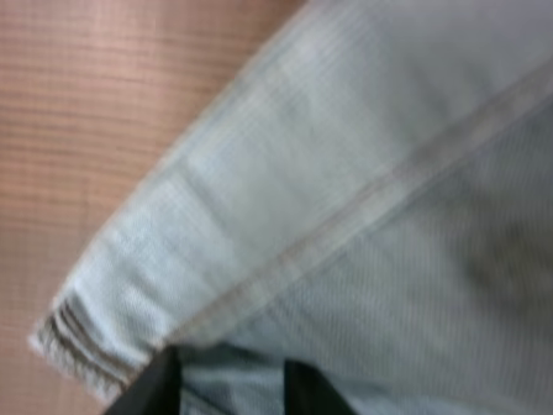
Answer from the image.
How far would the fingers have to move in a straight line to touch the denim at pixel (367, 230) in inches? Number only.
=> 1.7
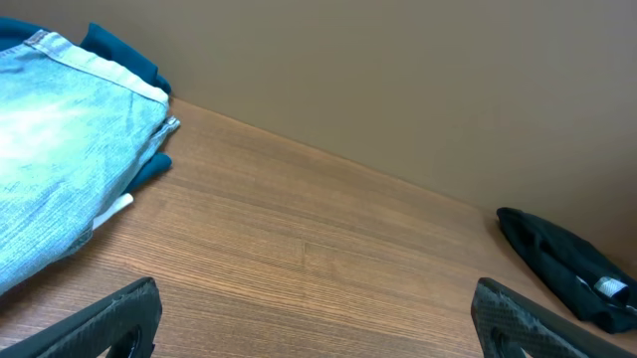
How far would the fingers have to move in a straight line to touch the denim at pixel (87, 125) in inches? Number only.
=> 14.6
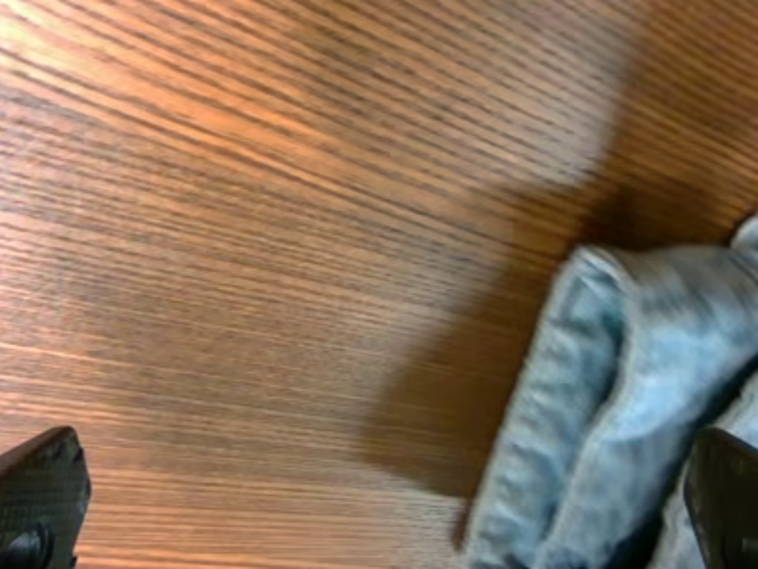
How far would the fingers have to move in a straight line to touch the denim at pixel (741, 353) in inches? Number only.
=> 3.7
